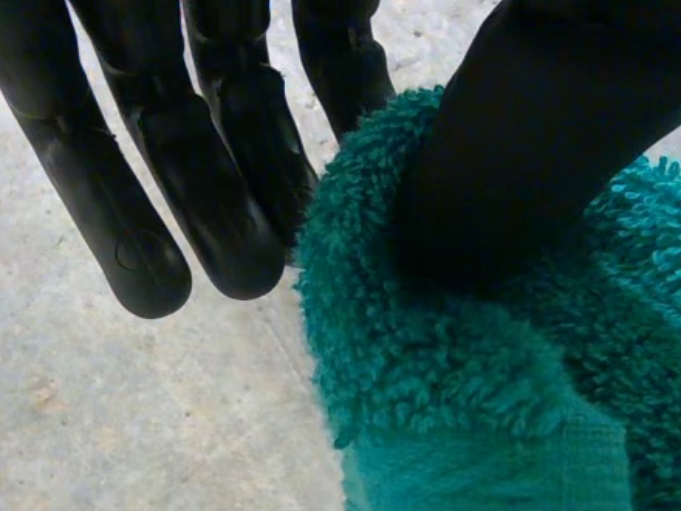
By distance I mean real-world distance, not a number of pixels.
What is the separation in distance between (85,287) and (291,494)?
1.022 feet

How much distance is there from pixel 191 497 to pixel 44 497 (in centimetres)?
14.2

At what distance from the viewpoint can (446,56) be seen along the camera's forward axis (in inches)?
33.52

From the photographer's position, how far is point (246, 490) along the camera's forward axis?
624 mm

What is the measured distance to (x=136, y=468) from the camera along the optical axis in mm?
593

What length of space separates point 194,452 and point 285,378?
126mm

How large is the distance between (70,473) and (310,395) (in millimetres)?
260

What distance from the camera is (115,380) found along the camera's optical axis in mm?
608

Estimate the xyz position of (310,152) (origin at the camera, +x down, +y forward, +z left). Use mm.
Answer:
(-123, 746, 37)

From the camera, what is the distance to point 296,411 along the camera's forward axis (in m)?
0.66

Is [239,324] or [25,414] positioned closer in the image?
[25,414]

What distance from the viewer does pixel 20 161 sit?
2.071ft

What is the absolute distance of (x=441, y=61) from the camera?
0.85m

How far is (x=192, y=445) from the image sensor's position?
0.62 metres

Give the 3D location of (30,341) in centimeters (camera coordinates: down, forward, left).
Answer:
(8.6, 59.1, 31.3)

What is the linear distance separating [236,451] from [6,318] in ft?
0.89

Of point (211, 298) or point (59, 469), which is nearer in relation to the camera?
point (59, 469)

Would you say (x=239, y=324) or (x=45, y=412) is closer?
(x=45, y=412)

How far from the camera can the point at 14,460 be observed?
559 mm

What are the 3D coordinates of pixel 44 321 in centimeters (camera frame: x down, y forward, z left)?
(6.7, 60.0, 30.2)

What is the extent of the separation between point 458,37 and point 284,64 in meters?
0.26
